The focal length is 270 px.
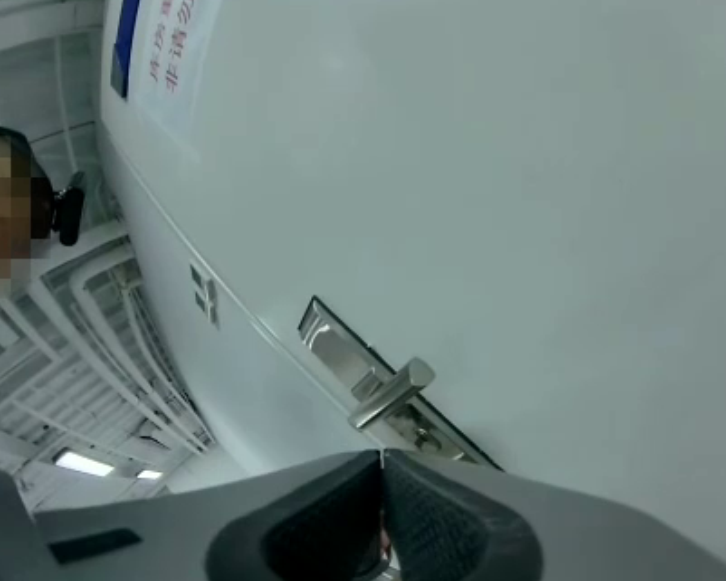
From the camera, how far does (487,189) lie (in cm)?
15.7

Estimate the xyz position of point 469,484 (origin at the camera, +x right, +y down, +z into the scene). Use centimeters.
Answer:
(3.2, 5.9, 6.7)

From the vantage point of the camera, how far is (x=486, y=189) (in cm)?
15.8

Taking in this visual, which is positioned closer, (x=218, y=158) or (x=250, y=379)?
(x=218, y=158)

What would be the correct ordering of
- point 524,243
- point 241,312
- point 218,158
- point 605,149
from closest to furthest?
point 605,149 → point 524,243 → point 218,158 → point 241,312

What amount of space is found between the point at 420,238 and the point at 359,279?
0.247 ft

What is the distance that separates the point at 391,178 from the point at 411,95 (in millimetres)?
57

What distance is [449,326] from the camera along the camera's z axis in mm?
213

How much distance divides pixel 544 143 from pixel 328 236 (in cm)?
18.4

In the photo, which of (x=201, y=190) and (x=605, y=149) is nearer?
(x=605, y=149)

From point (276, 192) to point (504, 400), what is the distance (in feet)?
0.965

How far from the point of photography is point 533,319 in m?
0.169

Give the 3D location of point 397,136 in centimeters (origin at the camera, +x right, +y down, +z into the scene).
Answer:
(2.2, -10.6, 17.7)

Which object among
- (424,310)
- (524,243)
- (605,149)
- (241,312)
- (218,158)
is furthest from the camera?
(241,312)

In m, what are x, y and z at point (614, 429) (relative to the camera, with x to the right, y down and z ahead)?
(0.200, 0.105, 0.148)

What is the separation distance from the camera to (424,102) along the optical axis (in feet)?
0.511

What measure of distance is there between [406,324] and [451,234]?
9.2 centimetres

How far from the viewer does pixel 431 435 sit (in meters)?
0.266

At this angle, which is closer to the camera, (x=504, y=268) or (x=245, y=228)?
(x=504, y=268)

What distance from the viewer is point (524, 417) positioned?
0.199m

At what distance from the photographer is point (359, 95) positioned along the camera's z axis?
0.583 ft

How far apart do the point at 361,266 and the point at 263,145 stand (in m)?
0.158

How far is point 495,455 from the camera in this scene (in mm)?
234
